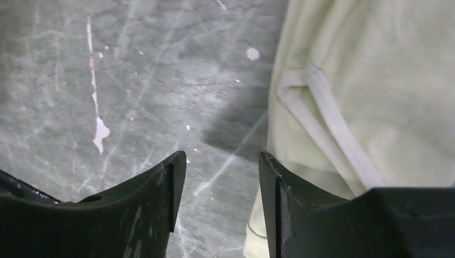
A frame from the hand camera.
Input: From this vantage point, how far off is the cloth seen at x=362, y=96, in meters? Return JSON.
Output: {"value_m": 0.115}
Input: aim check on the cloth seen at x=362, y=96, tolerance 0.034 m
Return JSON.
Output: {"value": false}
